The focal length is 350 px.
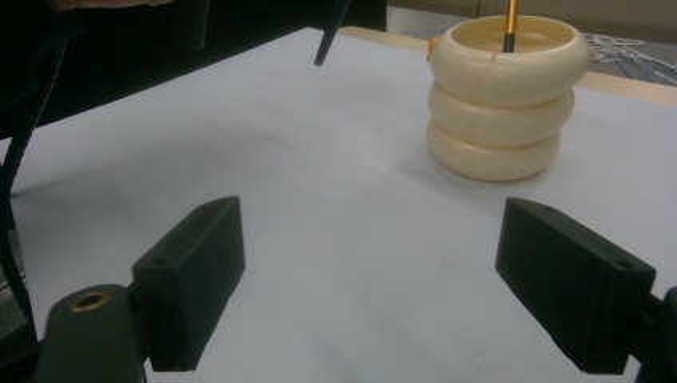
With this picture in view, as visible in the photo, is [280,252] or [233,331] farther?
[280,252]

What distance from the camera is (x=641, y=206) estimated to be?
238mm

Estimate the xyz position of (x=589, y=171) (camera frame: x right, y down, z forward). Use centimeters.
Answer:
(19.9, -1.7, 27.0)

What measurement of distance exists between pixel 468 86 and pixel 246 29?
81.0cm

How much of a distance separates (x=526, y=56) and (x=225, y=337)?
0.246 metres

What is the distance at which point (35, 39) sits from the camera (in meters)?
0.244

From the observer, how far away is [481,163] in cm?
25.8

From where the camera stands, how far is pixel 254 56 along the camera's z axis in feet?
1.811

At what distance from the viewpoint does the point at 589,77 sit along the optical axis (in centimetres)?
42.3

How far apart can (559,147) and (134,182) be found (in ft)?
1.225

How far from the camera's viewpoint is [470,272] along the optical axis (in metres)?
0.216

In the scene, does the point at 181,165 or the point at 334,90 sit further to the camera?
the point at 334,90

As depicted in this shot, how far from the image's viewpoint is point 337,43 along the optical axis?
55.4 cm

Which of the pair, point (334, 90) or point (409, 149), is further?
point (334, 90)

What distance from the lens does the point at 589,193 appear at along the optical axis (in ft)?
0.827

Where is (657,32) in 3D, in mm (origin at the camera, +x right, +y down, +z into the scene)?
(1110, -556, 1199)

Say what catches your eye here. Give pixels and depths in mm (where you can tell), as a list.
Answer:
- gold brush stem (510, 24): 260 mm
- held brush (324, 40)
- holder (502, 96): 220 mm

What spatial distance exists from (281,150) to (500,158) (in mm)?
197
